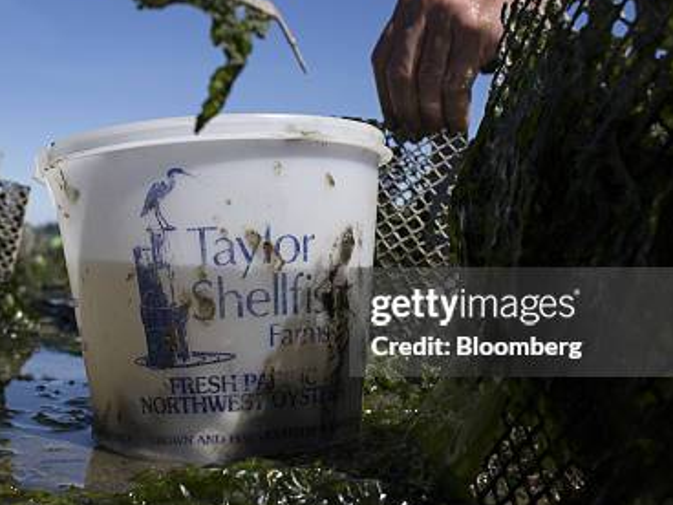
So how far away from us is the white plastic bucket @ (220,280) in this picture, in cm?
About 75.1 cm.
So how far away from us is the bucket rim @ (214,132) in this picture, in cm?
About 75.0 cm.
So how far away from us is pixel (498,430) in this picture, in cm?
About 64.7 cm.
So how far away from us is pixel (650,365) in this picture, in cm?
About 56.1 cm.
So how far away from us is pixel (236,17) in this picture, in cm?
About 51.6 cm.
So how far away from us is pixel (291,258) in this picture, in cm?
About 75.9 cm.
